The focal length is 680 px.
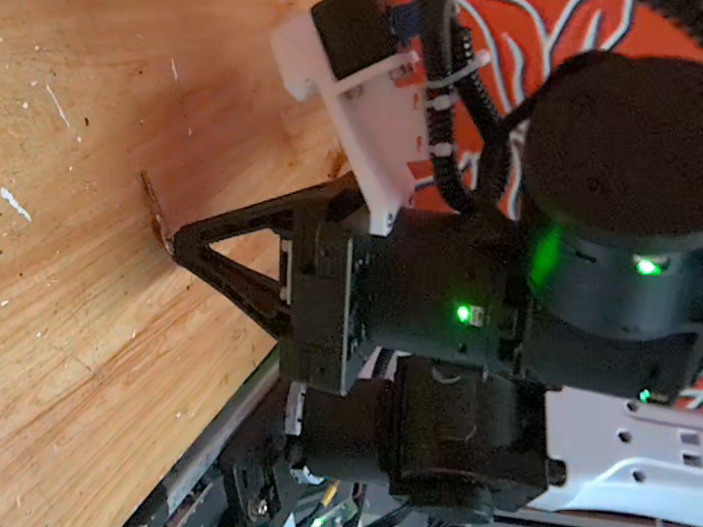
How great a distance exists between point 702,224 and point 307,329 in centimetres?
13.2

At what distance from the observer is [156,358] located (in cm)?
33.7

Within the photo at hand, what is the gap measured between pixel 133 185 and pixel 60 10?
8.7 cm

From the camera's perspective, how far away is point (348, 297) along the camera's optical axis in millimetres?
278

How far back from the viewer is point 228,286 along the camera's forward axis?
0.326 m

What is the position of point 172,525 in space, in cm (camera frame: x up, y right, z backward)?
(-12.6, -9.2, -34.6)

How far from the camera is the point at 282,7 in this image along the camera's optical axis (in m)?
0.520

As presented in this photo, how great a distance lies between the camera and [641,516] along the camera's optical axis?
1.697 ft

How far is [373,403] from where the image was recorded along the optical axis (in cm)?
45.3

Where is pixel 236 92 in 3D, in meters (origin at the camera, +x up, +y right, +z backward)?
(0.103, -0.075, -0.440)

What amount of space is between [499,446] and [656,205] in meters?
0.224

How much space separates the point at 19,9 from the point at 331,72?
0.431ft

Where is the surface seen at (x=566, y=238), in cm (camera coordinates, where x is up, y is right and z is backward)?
(0.7, 5.4, -21.5)

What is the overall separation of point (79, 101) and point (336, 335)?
150 mm

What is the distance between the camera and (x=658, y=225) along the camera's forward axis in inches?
8.18

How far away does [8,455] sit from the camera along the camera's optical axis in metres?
0.240

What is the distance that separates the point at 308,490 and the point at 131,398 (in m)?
0.203

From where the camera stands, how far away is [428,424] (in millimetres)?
415
